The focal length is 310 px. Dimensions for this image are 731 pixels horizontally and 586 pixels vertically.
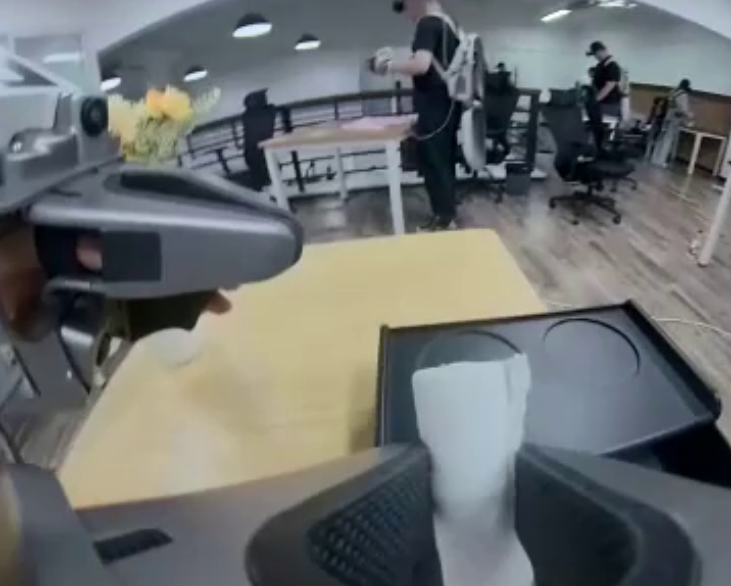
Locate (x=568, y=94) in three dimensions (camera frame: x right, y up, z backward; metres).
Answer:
(1.648, 1.805, -2.043)

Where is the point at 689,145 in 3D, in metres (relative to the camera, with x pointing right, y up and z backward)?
(5.146, 2.632, -3.009)

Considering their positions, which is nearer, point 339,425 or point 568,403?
point 568,403

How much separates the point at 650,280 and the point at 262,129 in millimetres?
3243

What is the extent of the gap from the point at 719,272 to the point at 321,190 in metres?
3.802

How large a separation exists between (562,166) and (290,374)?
2.615 meters

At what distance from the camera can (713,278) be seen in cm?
115.2

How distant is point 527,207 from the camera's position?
7.884 ft

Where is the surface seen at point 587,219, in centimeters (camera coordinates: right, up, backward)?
(177.3, 63.5, -205.9)

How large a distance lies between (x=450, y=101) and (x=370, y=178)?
6.030ft

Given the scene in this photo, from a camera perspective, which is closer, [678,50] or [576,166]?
[576,166]

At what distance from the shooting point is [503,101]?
2.228 metres

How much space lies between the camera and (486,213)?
241.8 cm

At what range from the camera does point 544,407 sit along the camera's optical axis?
17.1 centimetres

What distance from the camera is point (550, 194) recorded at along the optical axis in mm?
2595

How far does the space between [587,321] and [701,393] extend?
112mm

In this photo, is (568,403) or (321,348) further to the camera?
(321,348)

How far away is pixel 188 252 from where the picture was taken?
11.4 centimetres

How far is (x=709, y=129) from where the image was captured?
2547mm

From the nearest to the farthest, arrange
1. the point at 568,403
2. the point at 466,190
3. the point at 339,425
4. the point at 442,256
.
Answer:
1. the point at 568,403
2. the point at 339,425
3. the point at 442,256
4. the point at 466,190

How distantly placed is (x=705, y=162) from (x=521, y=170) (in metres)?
3.981

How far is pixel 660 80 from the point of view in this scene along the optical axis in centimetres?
314.8

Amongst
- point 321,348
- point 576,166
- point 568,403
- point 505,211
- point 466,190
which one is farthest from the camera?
point 466,190
